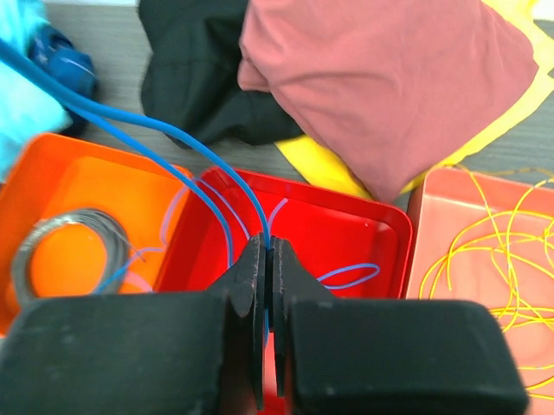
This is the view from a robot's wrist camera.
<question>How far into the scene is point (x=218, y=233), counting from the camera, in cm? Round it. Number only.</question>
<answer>34</answer>
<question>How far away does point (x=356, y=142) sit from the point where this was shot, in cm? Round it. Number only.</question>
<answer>26</answer>
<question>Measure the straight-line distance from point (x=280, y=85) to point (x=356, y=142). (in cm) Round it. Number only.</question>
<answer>7</answer>
